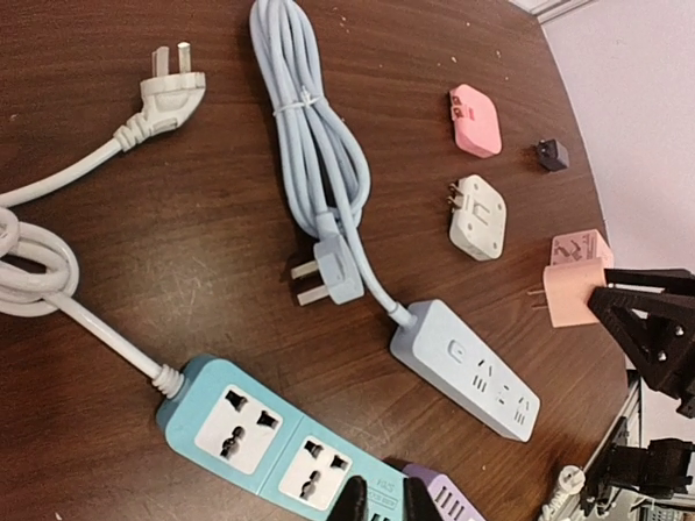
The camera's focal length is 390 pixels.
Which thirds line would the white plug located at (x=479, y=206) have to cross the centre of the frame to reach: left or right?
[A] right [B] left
[B] left

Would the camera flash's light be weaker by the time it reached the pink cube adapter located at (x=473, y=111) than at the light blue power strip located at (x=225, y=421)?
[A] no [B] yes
[B] yes

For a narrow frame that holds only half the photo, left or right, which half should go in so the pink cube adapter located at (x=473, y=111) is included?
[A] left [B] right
[B] right

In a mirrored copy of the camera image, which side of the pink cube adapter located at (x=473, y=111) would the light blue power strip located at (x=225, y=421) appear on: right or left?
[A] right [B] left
[A] right

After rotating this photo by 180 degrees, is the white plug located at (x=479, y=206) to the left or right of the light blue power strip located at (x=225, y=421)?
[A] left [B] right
[A] left

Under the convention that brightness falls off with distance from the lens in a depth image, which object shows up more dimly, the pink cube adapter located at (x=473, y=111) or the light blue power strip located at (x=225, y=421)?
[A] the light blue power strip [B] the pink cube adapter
[B] the pink cube adapter

